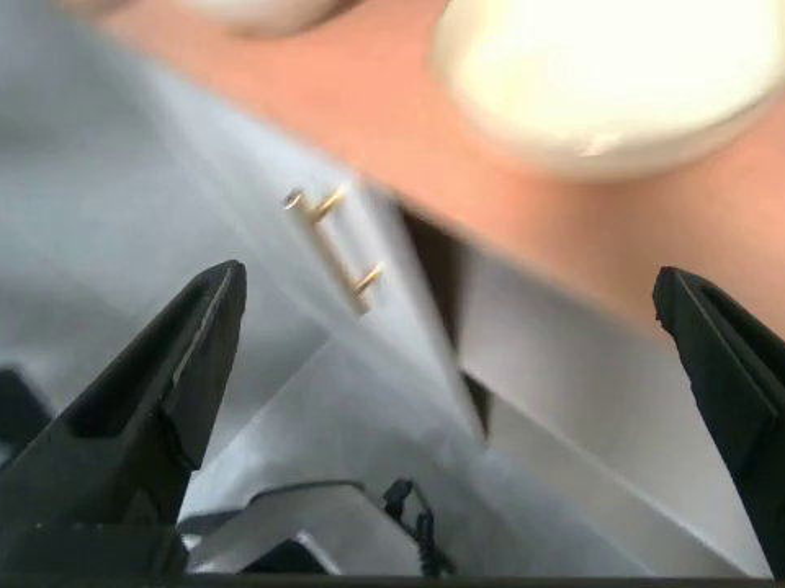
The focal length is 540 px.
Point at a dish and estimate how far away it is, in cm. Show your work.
Pixel: (632, 74)
Edge pixels: (448, 89), (782, 89)
Apparent size = 782 - 448 = 334 px
Real size: about 12.8 cm
Distance from the camera = focal length * real size / apparent size = 540 * 12.8 / 334 = 20.7 cm
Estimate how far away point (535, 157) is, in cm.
21.1
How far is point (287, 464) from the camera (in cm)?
99.8
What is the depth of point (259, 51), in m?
0.321
